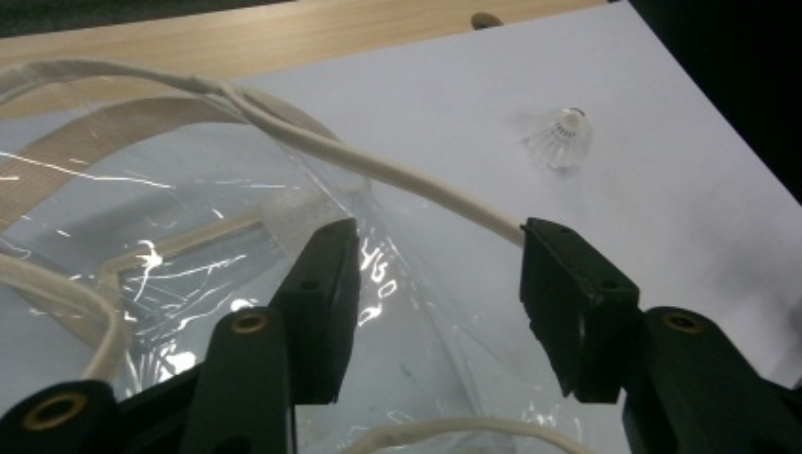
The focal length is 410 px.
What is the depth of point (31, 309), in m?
0.264
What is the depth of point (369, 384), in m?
0.295
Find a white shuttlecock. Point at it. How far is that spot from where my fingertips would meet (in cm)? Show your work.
Where the fingertips would meet: at (436, 254), depth ≈ 11.4 cm
White shuttlecock: at (558, 144), depth ≈ 44.8 cm
Forward = object depth - fingertip depth = 44.8 - 11.4 = 33.4 cm
Right of the fingertips ≈ 16.3 cm
Down from the fingertips ≈ -9.8 cm
Total distance = √(forward² + right² + down²) = √(33.4² + 16.3² + (-9.8)²) = 38.4 cm
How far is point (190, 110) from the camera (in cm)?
21.9
